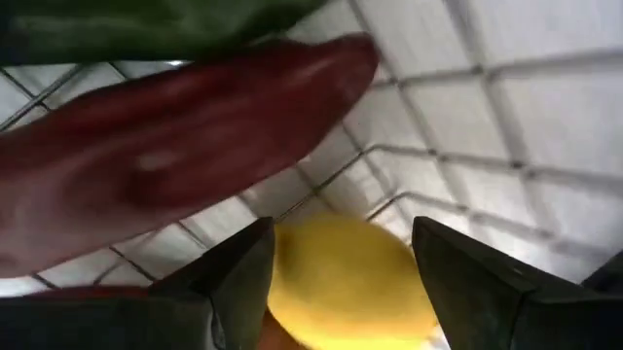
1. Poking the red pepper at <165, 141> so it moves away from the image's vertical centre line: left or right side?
right
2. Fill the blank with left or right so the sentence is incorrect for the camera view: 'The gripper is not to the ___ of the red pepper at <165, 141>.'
right
